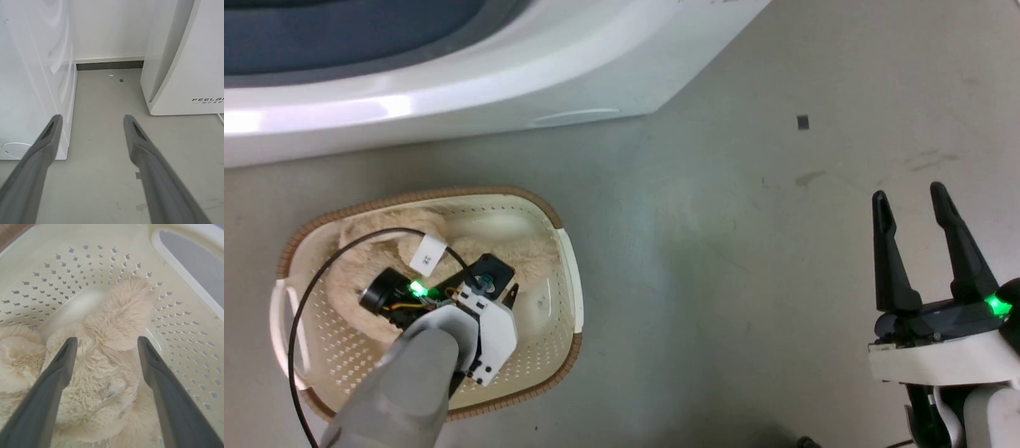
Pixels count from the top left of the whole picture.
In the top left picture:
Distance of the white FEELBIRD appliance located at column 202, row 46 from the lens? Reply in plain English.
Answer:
Roughly 38.2 centimetres.
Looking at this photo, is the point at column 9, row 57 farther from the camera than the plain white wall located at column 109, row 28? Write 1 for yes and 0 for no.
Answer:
0
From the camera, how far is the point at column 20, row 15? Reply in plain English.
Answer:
18.4 centimetres, roughly.
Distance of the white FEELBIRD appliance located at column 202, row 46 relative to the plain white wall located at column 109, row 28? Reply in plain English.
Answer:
43.1 centimetres
